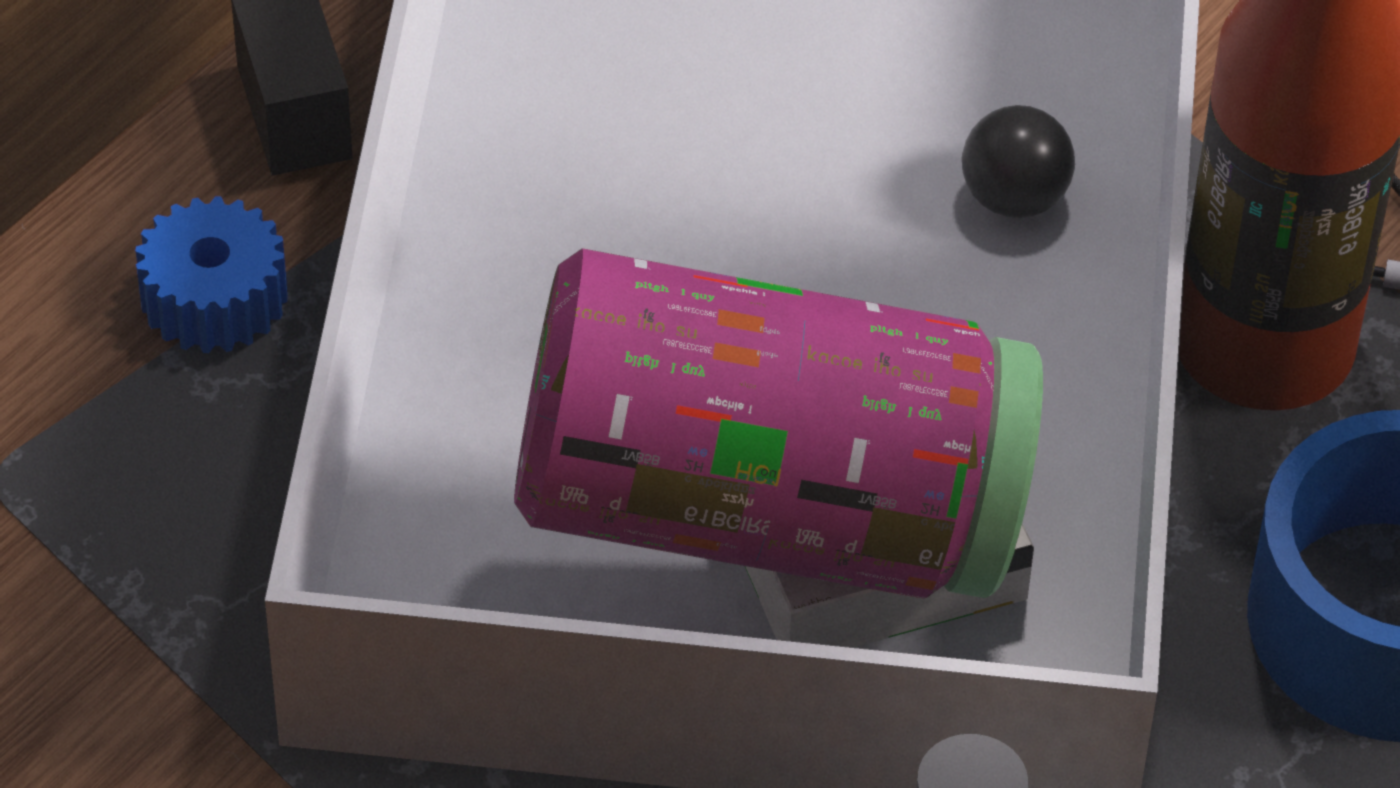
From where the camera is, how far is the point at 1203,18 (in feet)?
5.13

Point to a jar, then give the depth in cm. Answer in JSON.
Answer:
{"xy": [778, 428], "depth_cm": 130.0}

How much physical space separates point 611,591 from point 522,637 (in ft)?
0.32

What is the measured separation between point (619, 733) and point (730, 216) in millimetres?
228

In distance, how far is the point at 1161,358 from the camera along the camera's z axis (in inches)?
54.22

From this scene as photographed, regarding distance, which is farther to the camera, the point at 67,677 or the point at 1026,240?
the point at 1026,240

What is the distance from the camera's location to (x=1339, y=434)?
1388mm

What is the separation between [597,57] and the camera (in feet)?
5.06

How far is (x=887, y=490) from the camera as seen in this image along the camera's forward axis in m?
1.30

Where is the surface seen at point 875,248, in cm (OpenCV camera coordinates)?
(5.8, -4.8, 149.1)

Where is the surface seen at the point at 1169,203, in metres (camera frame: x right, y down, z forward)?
(0.149, -0.061, 1.430)

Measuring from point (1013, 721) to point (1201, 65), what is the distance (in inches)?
12.87

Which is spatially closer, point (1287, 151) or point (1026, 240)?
point (1287, 151)

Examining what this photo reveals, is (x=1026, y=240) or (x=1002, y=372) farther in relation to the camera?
(x=1026, y=240)

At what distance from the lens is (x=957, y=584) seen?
1332 mm

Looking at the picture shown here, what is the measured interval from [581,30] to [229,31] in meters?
0.47

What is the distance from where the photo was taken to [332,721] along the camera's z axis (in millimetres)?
1353

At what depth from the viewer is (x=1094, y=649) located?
139.1 cm
